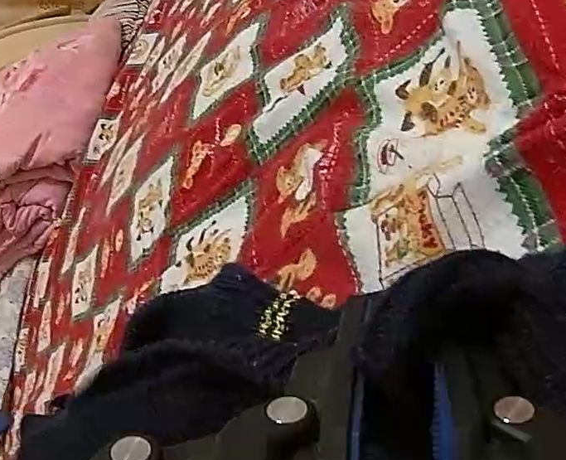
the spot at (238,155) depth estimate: 0.339 metres
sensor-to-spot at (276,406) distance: 0.084 metres
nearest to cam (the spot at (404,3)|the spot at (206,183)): the spot at (404,3)
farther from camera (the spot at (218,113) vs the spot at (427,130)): the spot at (218,113)
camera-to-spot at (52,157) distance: 0.849 metres
